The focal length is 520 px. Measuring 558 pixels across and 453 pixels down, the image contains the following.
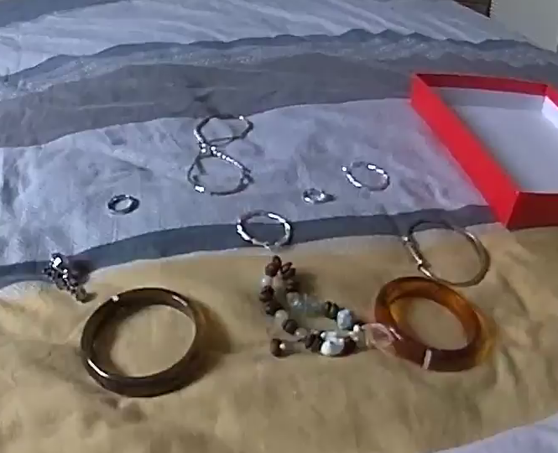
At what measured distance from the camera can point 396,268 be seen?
0.364 meters

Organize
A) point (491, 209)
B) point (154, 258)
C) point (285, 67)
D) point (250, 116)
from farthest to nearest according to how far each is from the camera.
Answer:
point (285, 67) → point (250, 116) → point (491, 209) → point (154, 258)

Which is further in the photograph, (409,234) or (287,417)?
(409,234)

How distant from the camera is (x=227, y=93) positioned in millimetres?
565

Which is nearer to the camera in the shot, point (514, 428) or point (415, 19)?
point (514, 428)

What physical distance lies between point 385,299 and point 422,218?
0.366ft

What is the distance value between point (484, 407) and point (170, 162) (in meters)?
0.319

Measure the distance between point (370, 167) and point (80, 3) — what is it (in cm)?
81.5

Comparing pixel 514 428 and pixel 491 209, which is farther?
pixel 491 209

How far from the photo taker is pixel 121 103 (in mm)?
537

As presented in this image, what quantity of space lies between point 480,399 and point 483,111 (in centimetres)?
39.3

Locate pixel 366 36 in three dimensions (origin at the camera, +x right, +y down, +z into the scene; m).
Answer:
(0.152, -0.298, 0.773)

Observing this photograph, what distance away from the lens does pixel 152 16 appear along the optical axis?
84.3cm

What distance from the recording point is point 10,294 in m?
0.311

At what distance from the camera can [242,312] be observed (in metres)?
0.309

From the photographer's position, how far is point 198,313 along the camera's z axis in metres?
0.298

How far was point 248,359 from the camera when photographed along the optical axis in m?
0.282

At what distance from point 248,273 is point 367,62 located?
17.64 inches

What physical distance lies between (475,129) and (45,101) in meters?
0.489

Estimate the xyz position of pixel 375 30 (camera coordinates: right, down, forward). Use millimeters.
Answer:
(175, -321, 804)

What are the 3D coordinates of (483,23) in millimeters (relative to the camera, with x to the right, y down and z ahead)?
(452, -425, 966)

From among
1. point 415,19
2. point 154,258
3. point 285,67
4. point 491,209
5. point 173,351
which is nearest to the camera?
point 173,351

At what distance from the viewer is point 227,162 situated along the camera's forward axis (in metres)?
0.452
